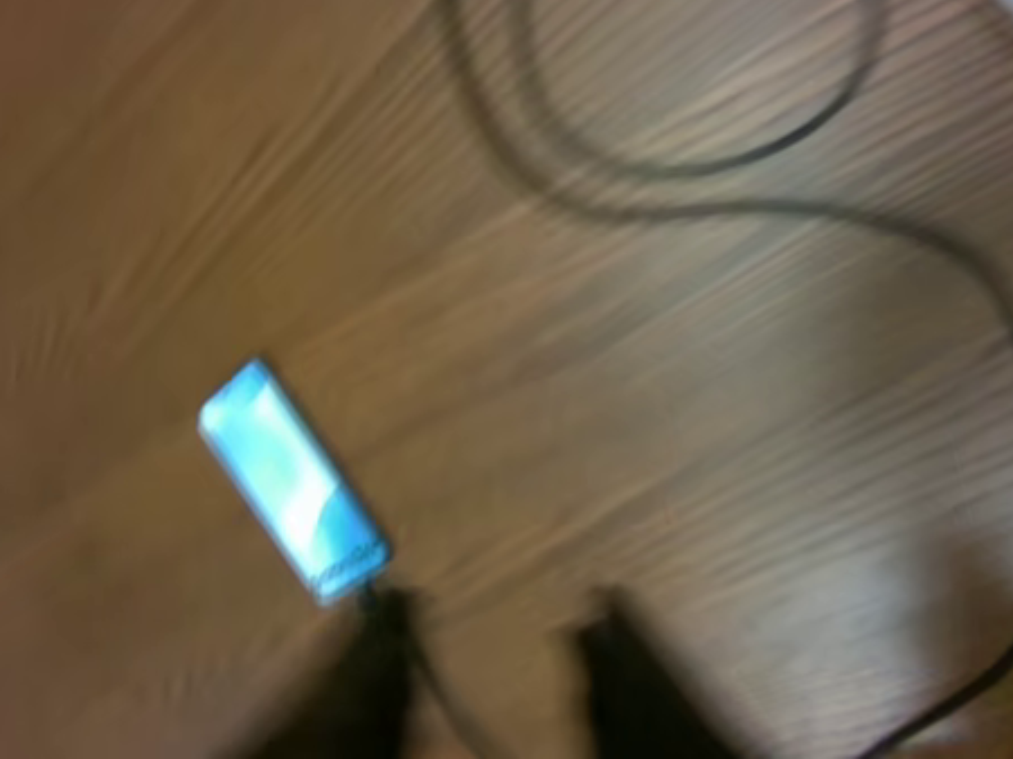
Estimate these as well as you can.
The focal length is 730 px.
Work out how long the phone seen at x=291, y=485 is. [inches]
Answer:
6.5 in
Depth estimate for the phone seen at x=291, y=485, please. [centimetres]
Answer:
49.1 cm
